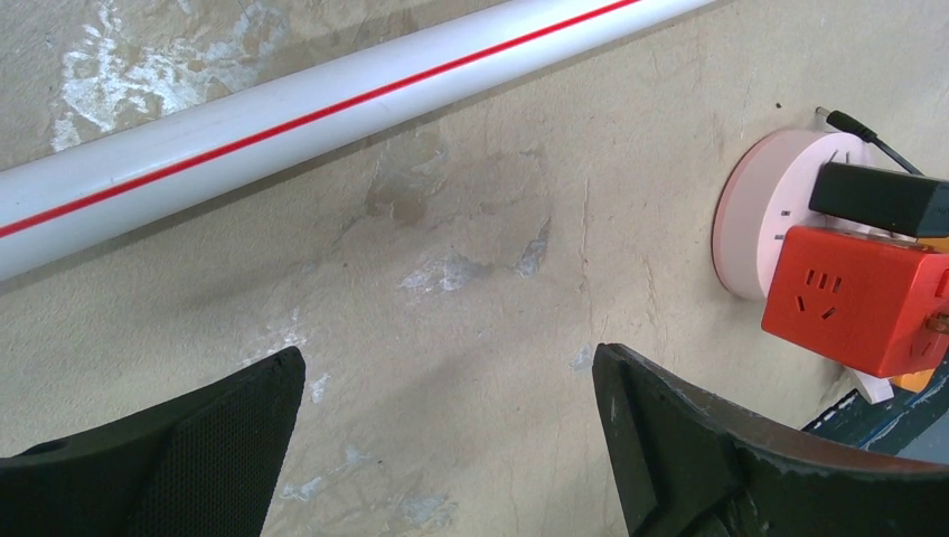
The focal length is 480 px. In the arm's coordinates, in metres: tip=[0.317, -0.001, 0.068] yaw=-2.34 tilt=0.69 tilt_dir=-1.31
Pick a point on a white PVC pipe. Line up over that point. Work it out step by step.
White PVC pipe: pixel (100, 189)
Spot straight below the gripper: (405, 295)
Offset right in the picture ≈ -0.090 m
Offset up in the picture ≈ 0.050 m
Picture right, in the arm's axes = (cos(yaw), sin(yaw)) = (cos(-2.34), sin(-2.34)) = (-0.696, -0.718)
Picture up, in the arm's axes = (-sin(yaw), cos(yaw)) = (0.718, -0.696)
Move = offset right × picture right + offset up × picture up = -0.090 × (-0.696, -0.718) + 0.050 × (0.718, -0.696) = (0.099, 0.030) m
Target = tip + move = (0.317, -0.001) + (0.099, 0.030) = (0.416, 0.029) m
Distance to move = √(0.099² + 0.030²) = 0.103 m
Lined up before the move (within 0.02 m)? 0.103 ≥ 0.02, so no
